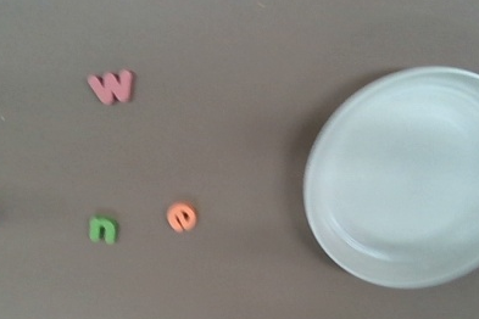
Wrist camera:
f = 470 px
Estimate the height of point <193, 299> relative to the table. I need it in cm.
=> 0.0
